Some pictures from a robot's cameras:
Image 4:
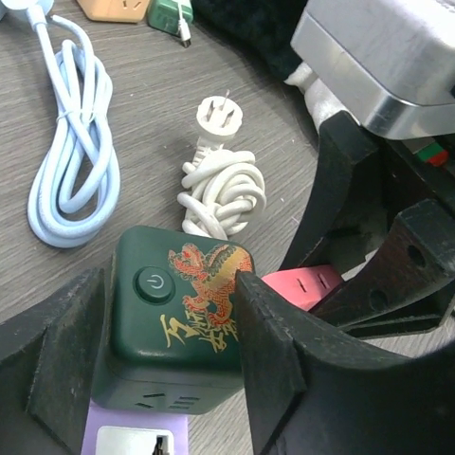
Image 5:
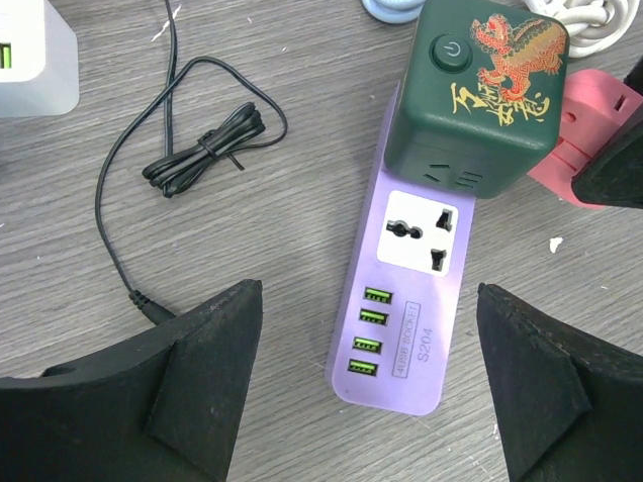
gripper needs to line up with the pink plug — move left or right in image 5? Right
